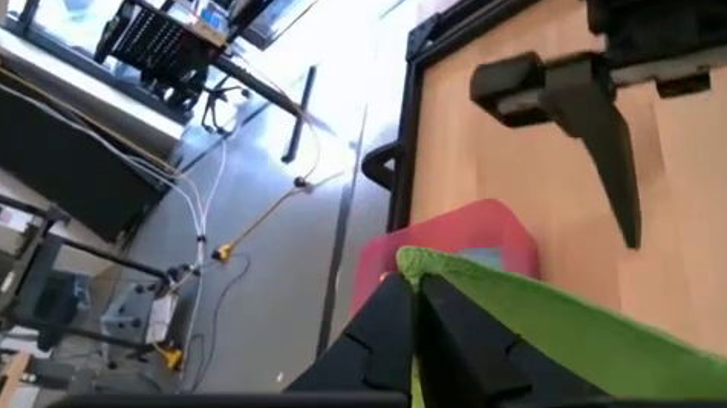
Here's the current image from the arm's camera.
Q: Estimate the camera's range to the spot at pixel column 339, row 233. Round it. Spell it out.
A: Two hundred thirty-three centimetres
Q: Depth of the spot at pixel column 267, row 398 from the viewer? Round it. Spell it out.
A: Three centimetres
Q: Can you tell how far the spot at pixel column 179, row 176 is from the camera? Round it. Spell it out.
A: Four hundred seventy-six centimetres
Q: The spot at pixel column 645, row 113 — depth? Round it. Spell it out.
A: Forty-three centimetres
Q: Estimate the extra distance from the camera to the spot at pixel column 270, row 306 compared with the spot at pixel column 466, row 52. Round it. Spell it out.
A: One hundred eighty-four centimetres
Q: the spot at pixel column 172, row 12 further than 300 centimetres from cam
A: No
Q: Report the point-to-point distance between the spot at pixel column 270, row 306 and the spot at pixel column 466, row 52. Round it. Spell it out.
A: Two hundred seven centimetres
